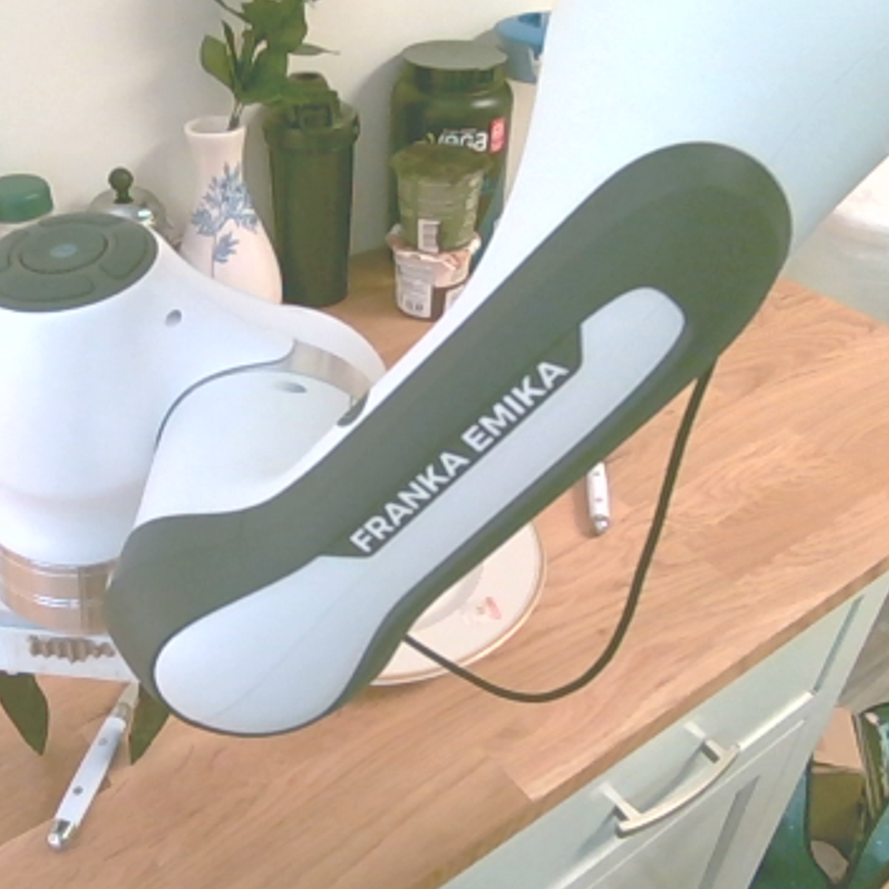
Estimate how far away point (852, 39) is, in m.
0.241
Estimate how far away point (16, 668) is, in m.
0.514
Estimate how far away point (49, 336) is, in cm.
34.7
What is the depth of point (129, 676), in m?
0.513
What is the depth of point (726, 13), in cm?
24.4
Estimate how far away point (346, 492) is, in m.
0.286
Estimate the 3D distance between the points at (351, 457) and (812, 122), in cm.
14.7
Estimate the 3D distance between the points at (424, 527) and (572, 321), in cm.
7.5
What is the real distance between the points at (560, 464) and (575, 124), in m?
0.092
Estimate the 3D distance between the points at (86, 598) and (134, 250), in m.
0.160
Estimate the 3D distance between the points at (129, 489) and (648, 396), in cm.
21.5
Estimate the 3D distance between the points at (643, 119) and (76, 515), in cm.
26.0
